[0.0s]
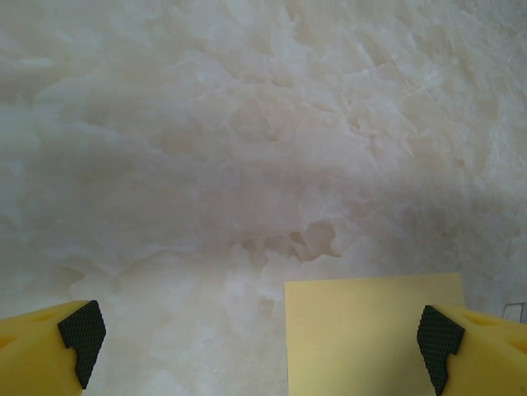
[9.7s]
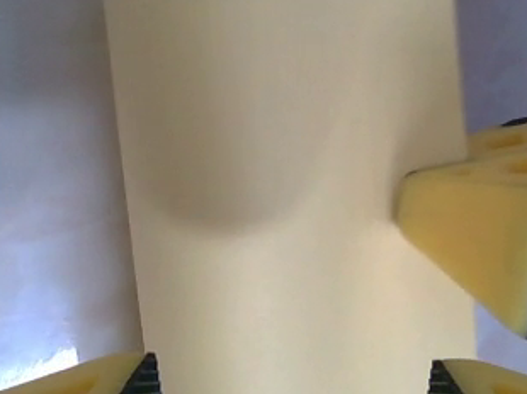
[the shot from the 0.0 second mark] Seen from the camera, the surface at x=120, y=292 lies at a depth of 0.160 m.
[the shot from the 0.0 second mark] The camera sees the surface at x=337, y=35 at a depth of 0.282 m.
